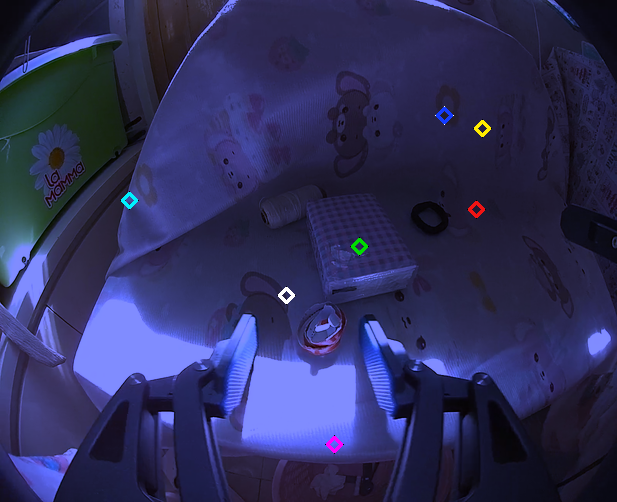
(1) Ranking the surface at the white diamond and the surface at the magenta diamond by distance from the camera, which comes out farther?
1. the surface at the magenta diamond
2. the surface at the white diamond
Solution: 2
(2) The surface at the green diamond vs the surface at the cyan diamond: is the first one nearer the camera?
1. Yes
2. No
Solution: 1
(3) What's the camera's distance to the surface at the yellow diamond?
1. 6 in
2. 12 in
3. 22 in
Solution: 1
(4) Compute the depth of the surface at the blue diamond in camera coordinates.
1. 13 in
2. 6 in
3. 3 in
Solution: 2
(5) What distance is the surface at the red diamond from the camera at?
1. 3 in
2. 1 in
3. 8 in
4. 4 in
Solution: 3
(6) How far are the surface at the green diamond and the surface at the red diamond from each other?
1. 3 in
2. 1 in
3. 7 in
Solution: 3
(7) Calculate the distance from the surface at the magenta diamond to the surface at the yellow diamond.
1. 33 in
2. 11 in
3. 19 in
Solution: 2
